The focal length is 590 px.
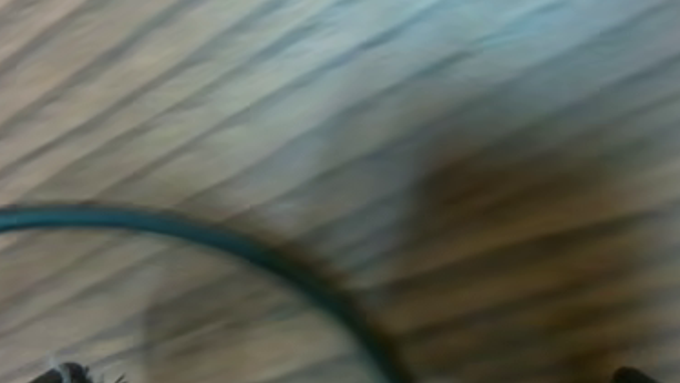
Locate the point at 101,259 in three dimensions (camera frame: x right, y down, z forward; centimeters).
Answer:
(-4.7, 1.3, 11.9)

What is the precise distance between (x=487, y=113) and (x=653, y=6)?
3.1 cm

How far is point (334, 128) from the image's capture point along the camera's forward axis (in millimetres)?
106

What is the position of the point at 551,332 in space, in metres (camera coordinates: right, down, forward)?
(0.036, 0.024, 0.101)

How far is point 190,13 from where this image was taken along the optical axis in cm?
11.0

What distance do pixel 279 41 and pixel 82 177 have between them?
0.048m

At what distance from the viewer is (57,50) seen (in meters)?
0.117

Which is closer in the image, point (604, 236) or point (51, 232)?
point (604, 236)

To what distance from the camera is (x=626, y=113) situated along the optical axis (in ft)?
0.311

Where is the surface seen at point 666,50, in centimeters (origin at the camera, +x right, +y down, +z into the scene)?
(5.3, -2.3, 9.2)

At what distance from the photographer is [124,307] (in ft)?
0.389

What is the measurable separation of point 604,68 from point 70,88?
0.099 meters

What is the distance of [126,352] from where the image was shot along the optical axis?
0.391 ft

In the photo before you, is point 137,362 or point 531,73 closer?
point 531,73

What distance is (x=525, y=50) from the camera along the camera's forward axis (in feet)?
0.319

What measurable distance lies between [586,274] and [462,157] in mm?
29

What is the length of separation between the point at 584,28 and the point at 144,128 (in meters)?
0.081

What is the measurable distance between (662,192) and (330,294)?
0.194ft

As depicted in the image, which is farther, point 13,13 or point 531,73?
point 13,13

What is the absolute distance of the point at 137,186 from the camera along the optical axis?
4.54 inches

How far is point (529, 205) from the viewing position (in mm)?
99
